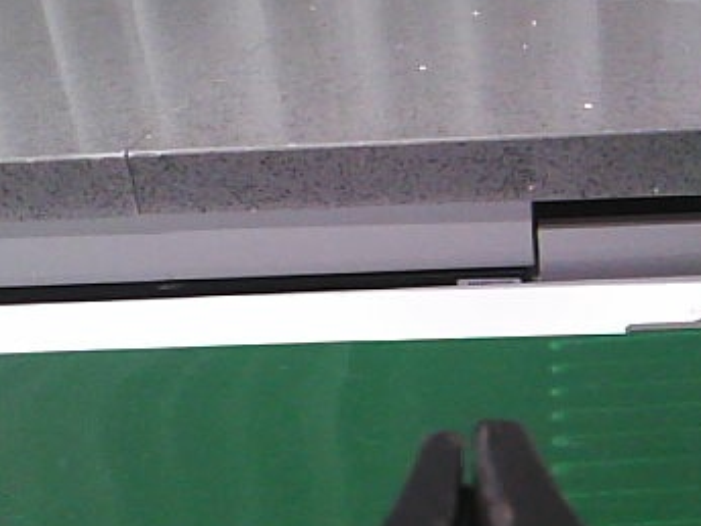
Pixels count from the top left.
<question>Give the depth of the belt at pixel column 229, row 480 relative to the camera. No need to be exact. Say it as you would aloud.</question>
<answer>thirty-three centimetres</answer>
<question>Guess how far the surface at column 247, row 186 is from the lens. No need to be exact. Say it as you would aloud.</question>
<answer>fifty-seven centimetres</answer>
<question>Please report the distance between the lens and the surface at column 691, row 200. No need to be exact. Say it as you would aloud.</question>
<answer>fifty-five centimetres</answer>
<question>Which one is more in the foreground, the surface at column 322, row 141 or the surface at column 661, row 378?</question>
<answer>the surface at column 661, row 378</answer>
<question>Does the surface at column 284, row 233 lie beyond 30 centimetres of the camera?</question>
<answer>yep</answer>
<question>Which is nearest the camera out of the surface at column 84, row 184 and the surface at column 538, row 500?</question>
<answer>the surface at column 538, row 500</answer>
